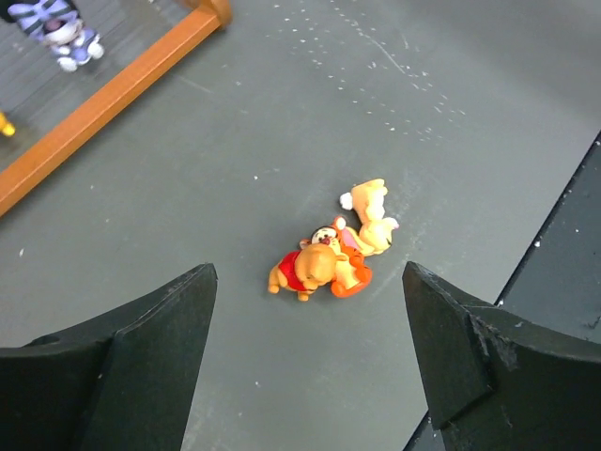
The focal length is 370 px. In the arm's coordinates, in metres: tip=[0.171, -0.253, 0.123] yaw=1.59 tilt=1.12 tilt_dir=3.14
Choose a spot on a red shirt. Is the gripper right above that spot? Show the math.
Red shirt: at (286, 267)
Where the gripper would land: (303, 289)
Offset right in the image ≈ -0.011 m
Offset up in the image ≈ 0.014 m
Image right, in the arm's axes = (cos(yaw), sin(yaw)) = (cos(1.59), sin(1.59)) = (-0.019, 1.000)
Image up, in the arm's axes = (-sin(yaw), cos(yaw)) = (-1.000, -0.019)
Move = offset right × image right + offset up × image up = -0.011 × (-0.019, 1.000) + 0.014 × (-1.000, -0.019) = (-0.014, -0.011) m
Target = tip + move = (0.171, -0.253) + (-0.014, -0.011) = (0.157, -0.264) m
Length of the move = √((-0.014)² + (-0.011)²) = 0.018 m
Lined up (within 0.02 m)? 0.018 < 0.02, so yes
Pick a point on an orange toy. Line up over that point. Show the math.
Orange toy: at (305, 270)
Where the gripper would land: (303, 289)
Offset right in the image ≈ 0.001 m
Offset up in the image ≈ 0.011 m
Image right, in the arm's axes = (cos(yaw), sin(yaw)) = (cos(1.59), sin(1.59)) = (-0.019, 1.000)
Image up, in the arm's axes = (-sin(yaw), cos(yaw)) = (-1.000, -0.019)
Move = offset right × image right + offset up × image up = 0.001 × (-0.019, 1.000) + 0.011 × (-1.000, -0.019) = (-0.011, 0.001) m
Target = tip + move = (0.171, -0.253) + (-0.011, 0.001) = (0.160, -0.252) m
Length of the move = √((-0.011)² + 0.001²) = 0.011 m
Already lined up (within 0.02 m)? 0.011 < 0.02, so yes
